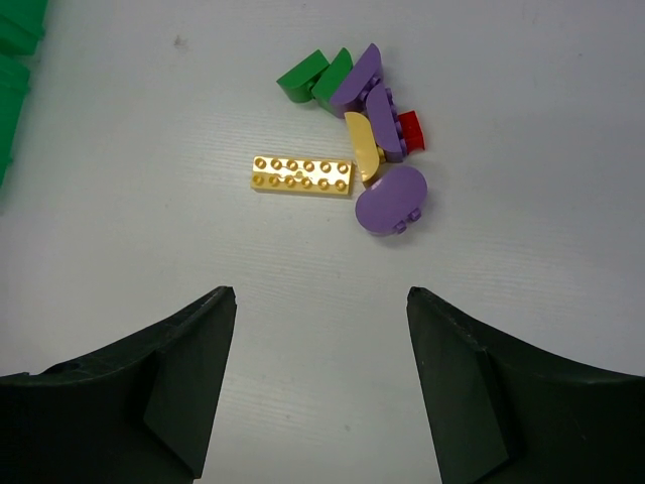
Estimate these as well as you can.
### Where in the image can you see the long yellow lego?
(303, 171)

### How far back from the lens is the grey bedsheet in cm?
No grey bedsheet visible.

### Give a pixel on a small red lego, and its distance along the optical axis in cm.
(410, 130), 33.6 centimeters

